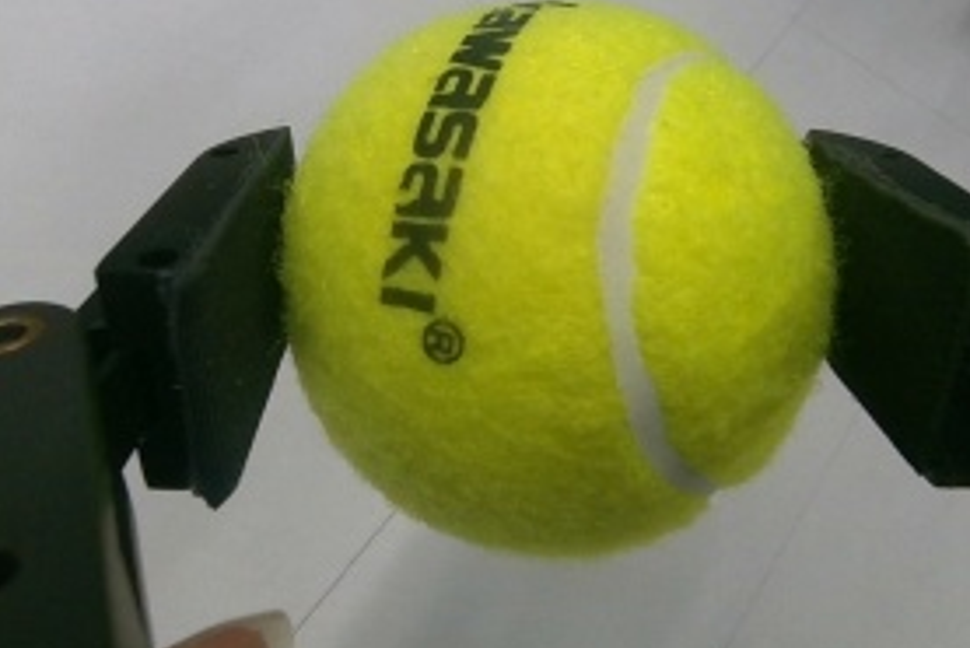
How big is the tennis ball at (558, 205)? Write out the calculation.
Physical size ≈ 6.5 cm
Edges: (558, 5), (558, 555)
Size in pixels = 555 − 5 = 550 px
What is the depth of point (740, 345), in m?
0.079
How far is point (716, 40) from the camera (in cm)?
29.5
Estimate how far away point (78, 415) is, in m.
0.064
